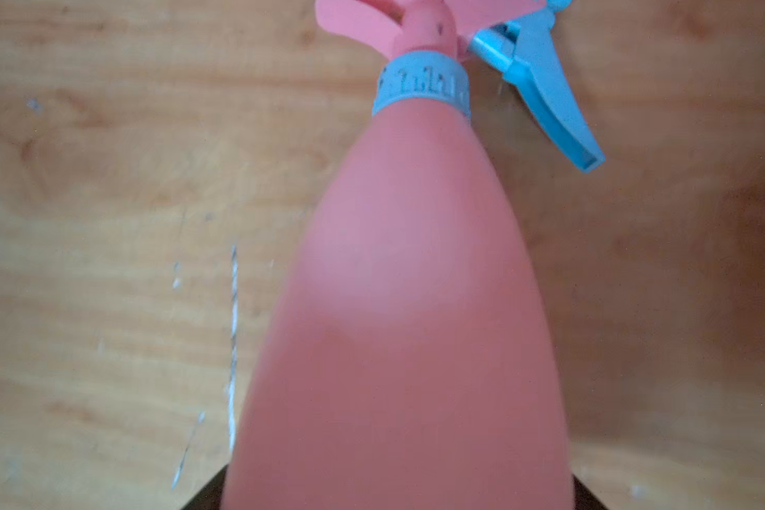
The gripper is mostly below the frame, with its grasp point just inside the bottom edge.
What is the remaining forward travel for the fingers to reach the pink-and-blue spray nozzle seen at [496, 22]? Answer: Moving straight along its axis, the tool tip reaches the level of the pink-and-blue spray nozzle seen at [496, 22] after 79 mm.
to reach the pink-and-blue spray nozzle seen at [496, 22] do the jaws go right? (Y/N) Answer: Y
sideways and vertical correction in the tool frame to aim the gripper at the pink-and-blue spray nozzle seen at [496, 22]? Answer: To center the pink-and-blue spray nozzle seen at [496, 22] on the tool axis, the gripper moves 33 mm to the right and 108 mm up.
